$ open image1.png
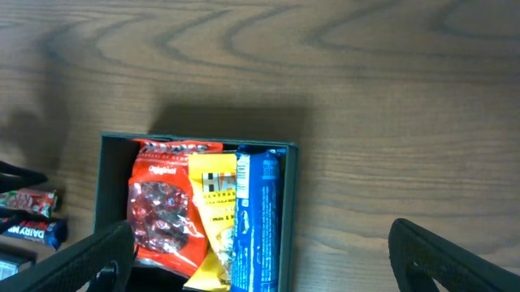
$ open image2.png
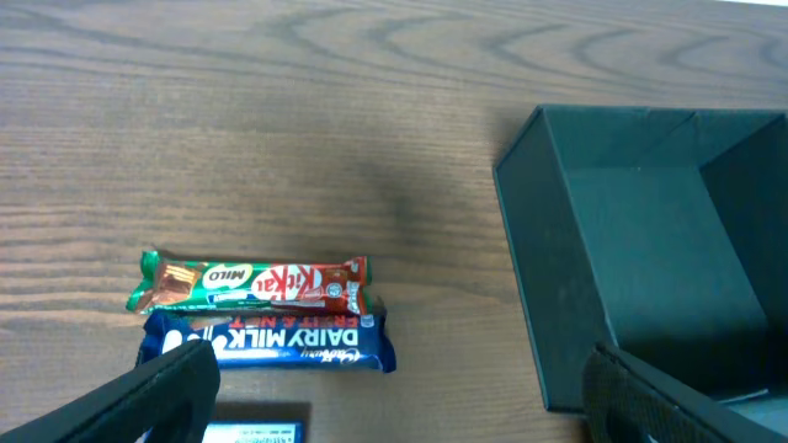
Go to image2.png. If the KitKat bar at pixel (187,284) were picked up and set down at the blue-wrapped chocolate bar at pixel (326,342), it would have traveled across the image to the right.
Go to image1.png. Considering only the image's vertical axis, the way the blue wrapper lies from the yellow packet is down.
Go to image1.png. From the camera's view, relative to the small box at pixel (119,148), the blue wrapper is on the right.
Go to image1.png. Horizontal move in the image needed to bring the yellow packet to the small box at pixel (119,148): left.
